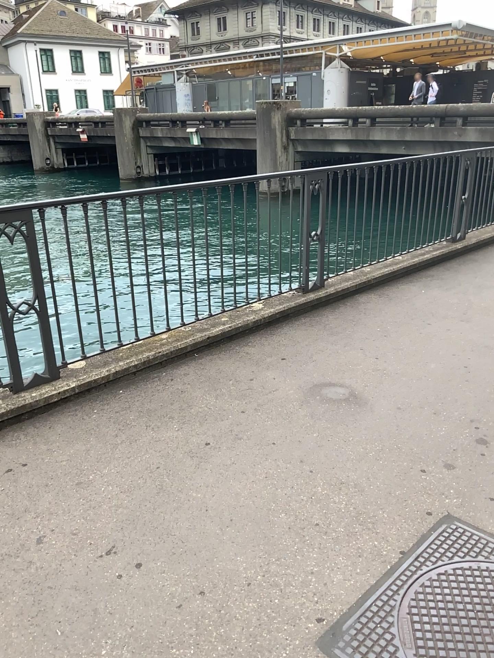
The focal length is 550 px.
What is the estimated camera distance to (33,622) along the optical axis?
179 cm

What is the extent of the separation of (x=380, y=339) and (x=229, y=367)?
1183mm

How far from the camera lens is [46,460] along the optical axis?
103 inches

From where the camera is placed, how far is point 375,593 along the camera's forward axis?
1.85 meters

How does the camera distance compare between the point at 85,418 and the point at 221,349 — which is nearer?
the point at 85,418

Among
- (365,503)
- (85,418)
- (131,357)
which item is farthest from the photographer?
(131,357)

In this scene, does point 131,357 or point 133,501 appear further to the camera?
point 131,357

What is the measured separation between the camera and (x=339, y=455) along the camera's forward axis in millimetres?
2631

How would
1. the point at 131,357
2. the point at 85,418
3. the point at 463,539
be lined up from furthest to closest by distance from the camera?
the point at 131,357
the point at 85,418
the point at 463,539

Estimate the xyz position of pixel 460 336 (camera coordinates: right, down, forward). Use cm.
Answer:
(157, 11, 400)

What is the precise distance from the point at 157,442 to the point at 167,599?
983 mm

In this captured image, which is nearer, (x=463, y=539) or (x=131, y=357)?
(x=463, y=539)

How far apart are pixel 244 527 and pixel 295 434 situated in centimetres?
72

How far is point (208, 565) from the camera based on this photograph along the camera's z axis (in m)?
1.99

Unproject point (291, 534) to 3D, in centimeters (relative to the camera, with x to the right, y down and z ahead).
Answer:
(17, 83, 214)

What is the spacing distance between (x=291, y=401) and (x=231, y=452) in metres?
0.61

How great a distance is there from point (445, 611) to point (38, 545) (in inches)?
58.4

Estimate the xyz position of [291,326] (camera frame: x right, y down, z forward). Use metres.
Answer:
(0.35, 0.04, 4.27)

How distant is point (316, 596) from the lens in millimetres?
1856

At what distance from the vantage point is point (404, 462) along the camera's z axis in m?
2.56

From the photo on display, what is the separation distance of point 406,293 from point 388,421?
2.29m

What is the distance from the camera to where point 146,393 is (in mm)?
3268

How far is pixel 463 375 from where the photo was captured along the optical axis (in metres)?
3.42
